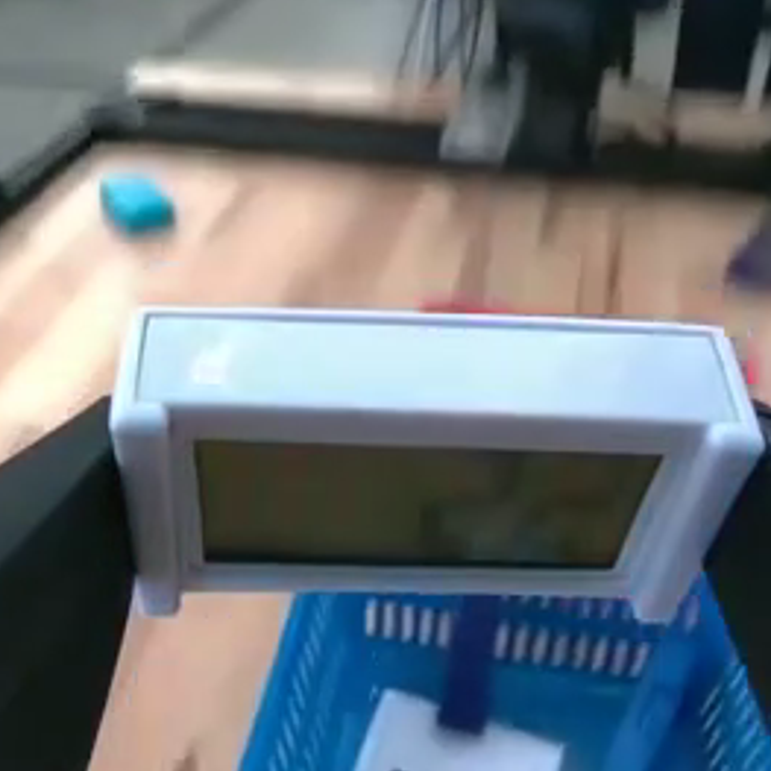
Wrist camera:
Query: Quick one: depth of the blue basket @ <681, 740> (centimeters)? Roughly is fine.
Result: About 32 centimeters.
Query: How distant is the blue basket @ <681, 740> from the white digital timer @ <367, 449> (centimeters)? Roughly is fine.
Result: Close to 30 centimeters.
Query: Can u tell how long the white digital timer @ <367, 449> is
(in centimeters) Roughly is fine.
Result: around 6 centimeters
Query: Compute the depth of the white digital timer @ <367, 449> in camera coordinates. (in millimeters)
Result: Depth: 89 millimeters.
